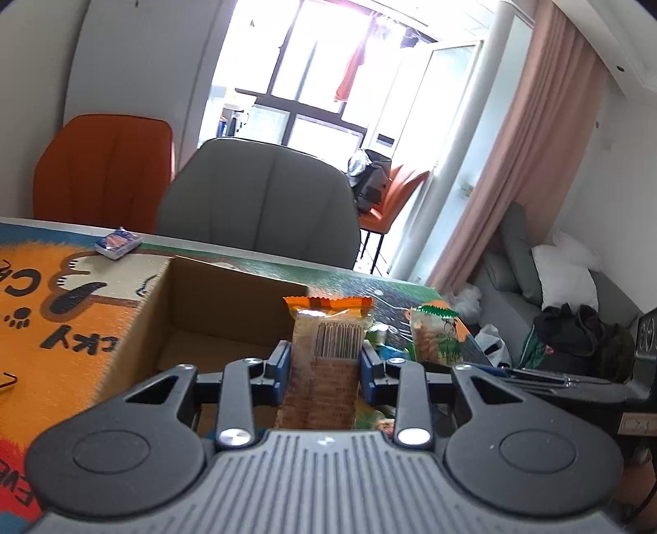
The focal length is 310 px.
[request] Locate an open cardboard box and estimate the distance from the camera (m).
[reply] [213, 303], 0.32m
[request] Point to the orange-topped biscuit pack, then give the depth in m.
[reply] [326, 348], 0.14m
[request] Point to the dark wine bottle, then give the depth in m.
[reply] Not visible.
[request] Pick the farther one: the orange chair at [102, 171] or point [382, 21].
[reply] point [382, 21]
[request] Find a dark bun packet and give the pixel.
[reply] Dark bun packet not visible.
